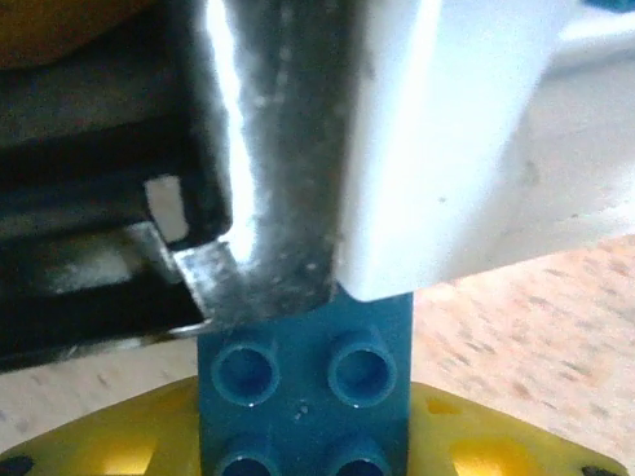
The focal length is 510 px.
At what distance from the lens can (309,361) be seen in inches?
2.87

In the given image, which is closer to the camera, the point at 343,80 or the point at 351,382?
the point at 343,80

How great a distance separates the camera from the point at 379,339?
71 millimetres

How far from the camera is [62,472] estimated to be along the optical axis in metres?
0.060

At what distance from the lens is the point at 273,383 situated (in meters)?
0.069

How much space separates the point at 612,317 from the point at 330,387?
0.090m

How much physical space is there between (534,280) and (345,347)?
6.8 centimetres

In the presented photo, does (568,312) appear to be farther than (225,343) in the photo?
Yes

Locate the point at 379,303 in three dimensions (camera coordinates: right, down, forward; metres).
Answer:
(0.009, 0.009, 0.072)

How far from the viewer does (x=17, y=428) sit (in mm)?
108

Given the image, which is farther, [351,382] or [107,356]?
[107,356]

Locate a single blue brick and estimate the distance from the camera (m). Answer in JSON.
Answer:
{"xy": [304, 413], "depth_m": 0.073}

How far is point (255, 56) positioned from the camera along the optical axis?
0.036m

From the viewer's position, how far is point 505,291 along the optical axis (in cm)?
11.9

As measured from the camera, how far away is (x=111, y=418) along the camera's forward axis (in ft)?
0.240

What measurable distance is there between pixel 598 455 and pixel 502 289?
0.054 m

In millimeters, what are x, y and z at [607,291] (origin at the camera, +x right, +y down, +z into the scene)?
(70, 13, 124)
